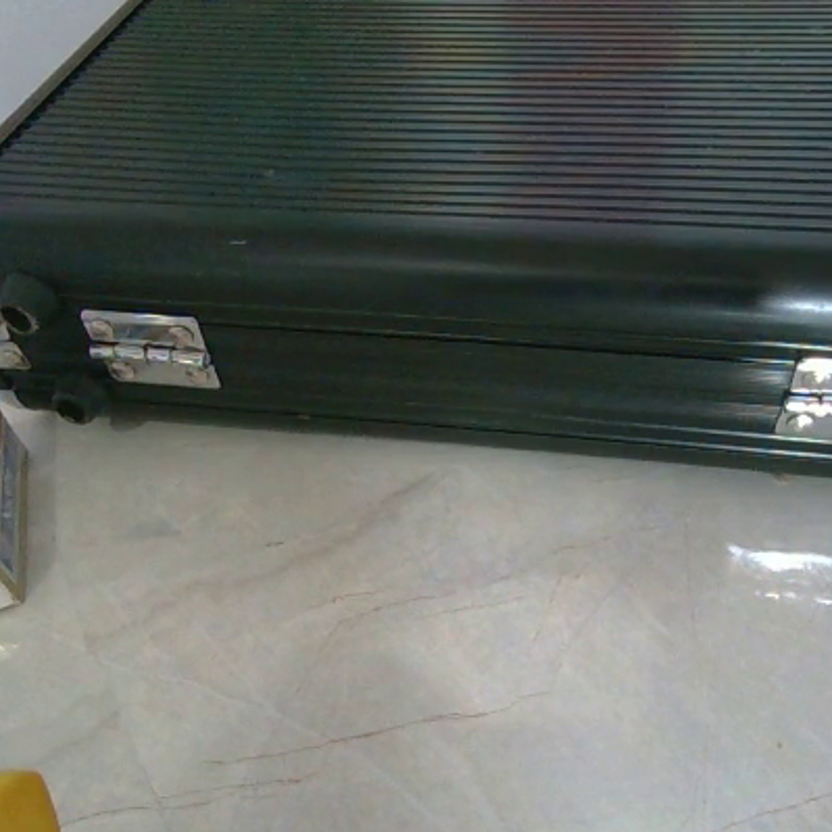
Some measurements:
Need depth of the black case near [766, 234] from the camera. ~17.7 cm
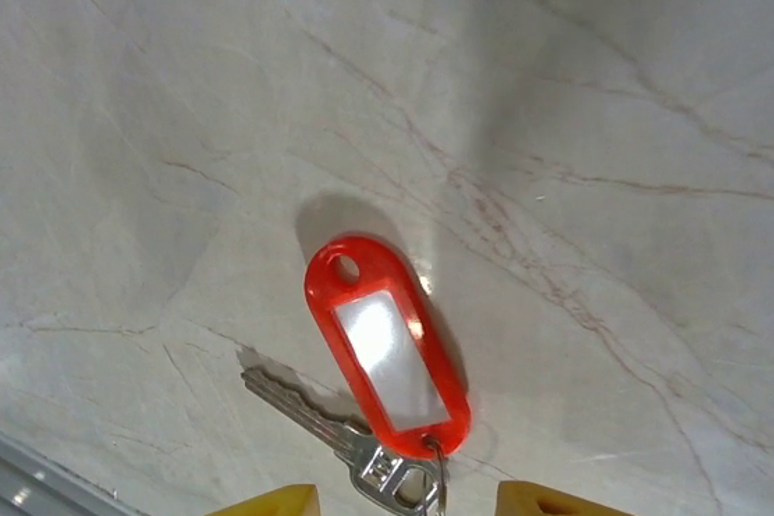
Need depth of the red key tag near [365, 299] from the camera. ~10.5 cm
